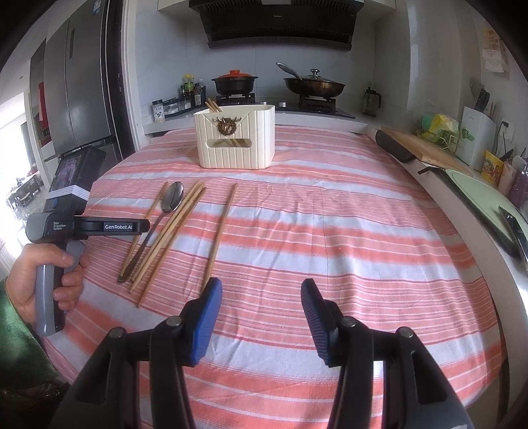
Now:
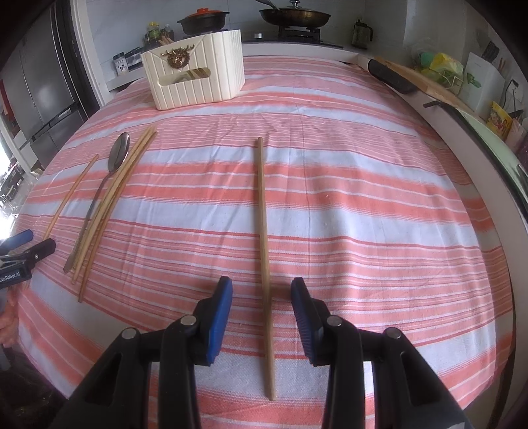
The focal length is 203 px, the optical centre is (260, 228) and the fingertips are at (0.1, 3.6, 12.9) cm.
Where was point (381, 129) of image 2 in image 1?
[382, 197]
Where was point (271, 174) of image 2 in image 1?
[300, 232]
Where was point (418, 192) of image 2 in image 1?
[407, 244]
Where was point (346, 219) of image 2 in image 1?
[353, 263]
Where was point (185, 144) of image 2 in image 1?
[233, 202]
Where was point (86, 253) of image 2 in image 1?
[146, 271]
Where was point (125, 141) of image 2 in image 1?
[180, 189]
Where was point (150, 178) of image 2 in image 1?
[206, 224]
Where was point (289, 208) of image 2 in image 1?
[314, 256]
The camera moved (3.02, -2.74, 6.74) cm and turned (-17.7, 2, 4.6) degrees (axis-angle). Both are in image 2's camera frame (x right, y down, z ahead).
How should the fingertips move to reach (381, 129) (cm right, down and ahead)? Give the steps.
Match in image 1: (382, 197)
Lens distortion: too large to triangulate
Estimated depth ≈ 22.9 cm
Right of the camera ≈ 17.5 cm
Down from the camera ≈ -14.3 cm
Offset = (right, down, depth) − fingertips = (17.5, -14.3, 22.9) − (0.1, 3.6, 12.9) = (17.4, -17.9, 10.0) cm
Is that point where the fingertips would close? no
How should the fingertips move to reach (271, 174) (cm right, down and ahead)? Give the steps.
Match in image 1: (300, 232)
Lens distortion: small
Corrected for the turn = (300, 232) rotated by (17.7, -2, -4.6) degrees = (292, 165)
Shift in x = 292 − 271 = 21 px
Pixels from centre = 292 − 260 = 32 px
Depth = (focal length × move right − pixels from centre × move ahead) ÷ shift = (203 × 3.02 − 32 × 6.74) ÷ 21 = (613.06 − 215.68) ÷ 21 = 397.38 ÷ 21 = 18.9 cm
Right of the camera = (x − centre x) × depth ÷ focal length = (271 − 260) × 18.9 ÷ 203 = 1.0 cm
Down from the camera = (y − centre y) × depth ÷ focal length = (174 − 228) × 18.9 ÷ 203 = -5.0 cm
Offset = (right, down, depth) − fingertips = (1.0, -5.0, 18.9) − (0.1, 3.6, 12.9) = (0.9, -8.6, 6.0) cm
Is that point where the fingertips would close? no
